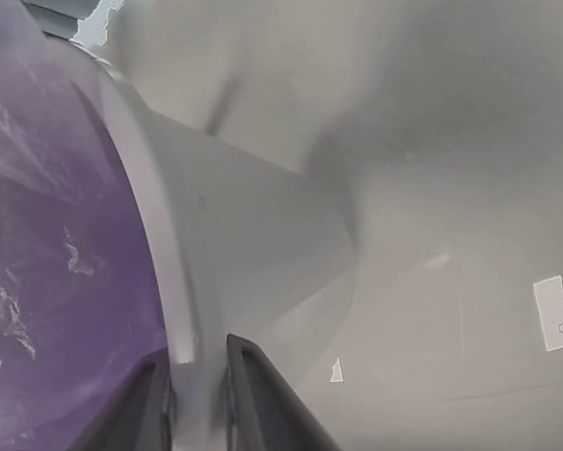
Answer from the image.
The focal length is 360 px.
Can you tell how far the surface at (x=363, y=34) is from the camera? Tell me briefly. Estimated at 389 mm.
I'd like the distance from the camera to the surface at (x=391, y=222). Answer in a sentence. That's 388 mm.
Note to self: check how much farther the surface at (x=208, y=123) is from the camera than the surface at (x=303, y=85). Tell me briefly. Estimated 84 mm.
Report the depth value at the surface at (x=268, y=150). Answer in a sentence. That's 469 mm.
